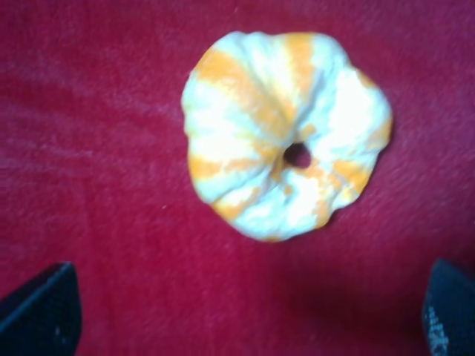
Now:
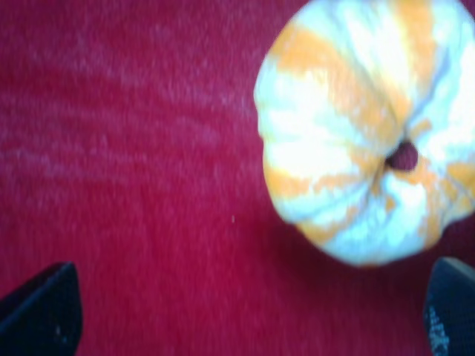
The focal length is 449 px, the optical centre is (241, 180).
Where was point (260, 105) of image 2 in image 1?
[185, 107]
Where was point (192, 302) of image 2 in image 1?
[125, 281]
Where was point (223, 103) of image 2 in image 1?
[159, 111]
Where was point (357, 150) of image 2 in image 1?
[257, 141]
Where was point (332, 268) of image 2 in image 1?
[244, 249]
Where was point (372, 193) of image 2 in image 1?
[273, 180]
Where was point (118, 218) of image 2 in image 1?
[62, 206]
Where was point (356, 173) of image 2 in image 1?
[257, 158]
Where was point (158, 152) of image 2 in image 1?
[102, 149]
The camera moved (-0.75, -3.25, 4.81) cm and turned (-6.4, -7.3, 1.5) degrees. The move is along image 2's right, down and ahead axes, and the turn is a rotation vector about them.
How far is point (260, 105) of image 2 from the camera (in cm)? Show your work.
Same point in image 1: (185, 107)
Lens distortion: small
With the camera's turn undone = (185, 107) rotated by (6.4, 7.3, -1.5) degrees = (239, 56)
Disparity in y = 56 - 105 = -49 px
Pixels from centre = 56 - 180 = -124 px
Depth = (focal length · move down - pixels from centre · move ahead) / disparity = (449 · (-3.25) - (-124) · 4.81) / (-49) = (-1459.25 - (-596.44)) / (-49) = -862.81 / (-49) = 17.6 cm
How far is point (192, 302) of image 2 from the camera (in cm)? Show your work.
Same point in image 1: (125, 281)
Lens distortion: small
With the camera's turn undone = (125, 281) rotated by (6.4, 7.3, -1.5) degrees = (188, 230)
Disparity in y = 230 - 302 = -72 px
Pixels from centre = 230 - 180 = 50 px
Depth = (focal length · move down - pixels from centre · move ahead) / disparity = (449 · (-3.25) - 50 · 4.81) / (-72) = (-1459.25 - 240.5) / (-72) = -1699.75 / (-72) = 23.6 cm
